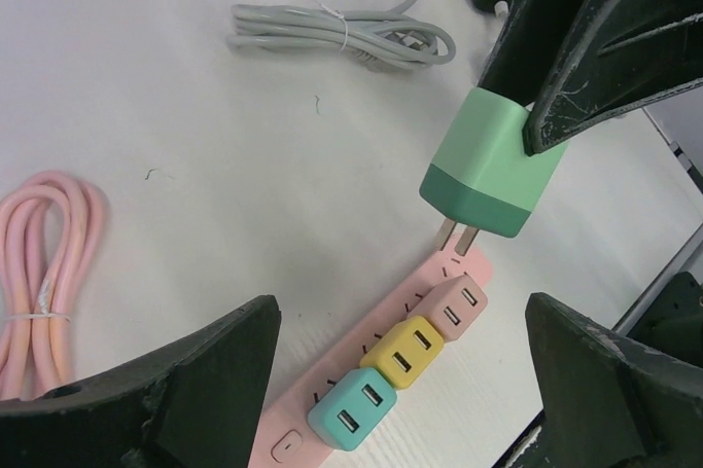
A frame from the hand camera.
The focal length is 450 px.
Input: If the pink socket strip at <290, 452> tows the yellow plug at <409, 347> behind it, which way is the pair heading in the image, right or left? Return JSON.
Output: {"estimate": "left"}
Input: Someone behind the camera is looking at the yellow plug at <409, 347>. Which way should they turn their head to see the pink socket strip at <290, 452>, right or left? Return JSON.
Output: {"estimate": "left"}
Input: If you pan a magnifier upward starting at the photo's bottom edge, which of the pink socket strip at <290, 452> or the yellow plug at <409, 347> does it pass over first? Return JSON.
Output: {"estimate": "the pink socket strip"}
